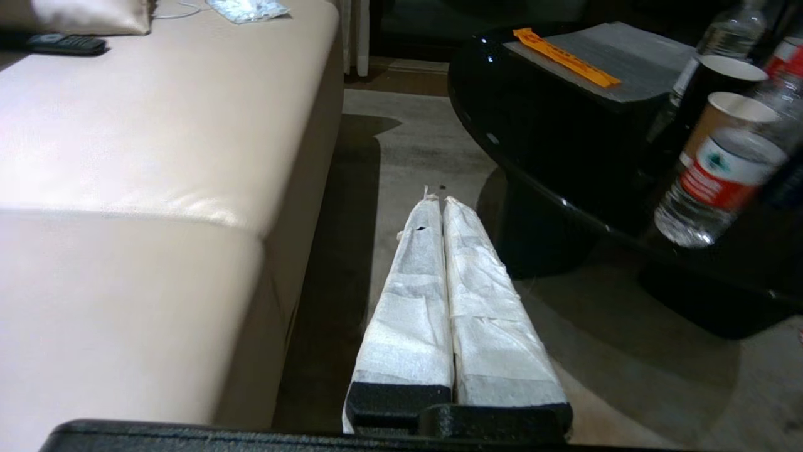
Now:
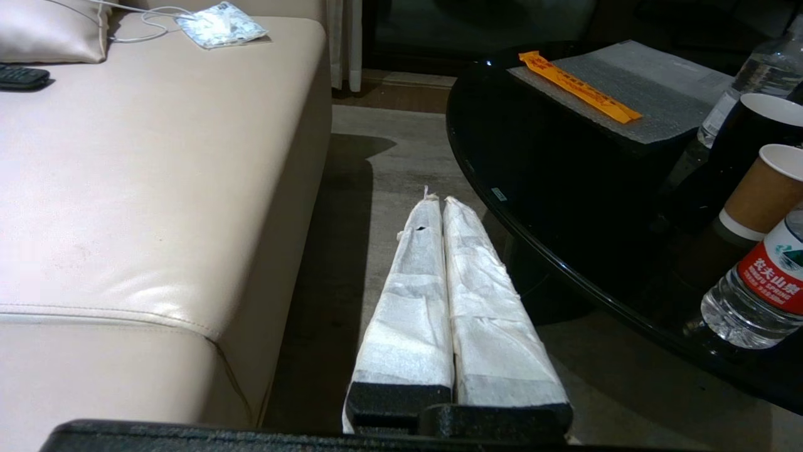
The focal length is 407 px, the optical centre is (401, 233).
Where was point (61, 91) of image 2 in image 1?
[116, 58]
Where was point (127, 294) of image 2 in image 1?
[192, 202]
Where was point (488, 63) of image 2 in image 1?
[484, 40]
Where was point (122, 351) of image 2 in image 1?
[193, 238]
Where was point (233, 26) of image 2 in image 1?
[258, 5]
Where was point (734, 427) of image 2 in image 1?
[705, 362]
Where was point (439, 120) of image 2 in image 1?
[441, 102]
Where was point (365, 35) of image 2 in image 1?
[371, 24]
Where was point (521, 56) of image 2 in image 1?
[514, 32]
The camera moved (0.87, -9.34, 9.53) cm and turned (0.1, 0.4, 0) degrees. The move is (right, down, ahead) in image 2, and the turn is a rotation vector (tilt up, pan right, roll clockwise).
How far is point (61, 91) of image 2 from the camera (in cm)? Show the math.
In image 1: (116, 58)
Lens distortion: small
Without the rotation = (116, 58) rotated by (-0.1, -0.4, 0) degrees = (112, 58)
Disparity in x = 112 - 61 = 51 px
Pixels from centre = 112 - 401 = -289 px
Depth = (focal length * move right - pixels from centre * move ahead) / disparity = (407 * 0.87 - (-289) * 9.53) / 51 = (354.09 - (-2754.17)) / 51 = 3108.26 / 51 = 60.9 cm
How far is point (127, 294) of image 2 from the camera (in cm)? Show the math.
In image 1: (192, 202)
Lens distortion: small
Without the rotation = (192, 202) rotated by (-0.1, -0.4, 0) degrees = (188, 203)
Disparity in y = 203 - 294 = -91 px
Pixels from centre = 203 - 233 = -30 px
Depth = (focal length * move down - pixels from centre * move ahead) / disparity = (407 * (-9.34) - (-30) * 9.53) / (-91) = (-3801.38 - (-285.9)) / (-91) = -3515.48 / (-91) = 38.6 cm
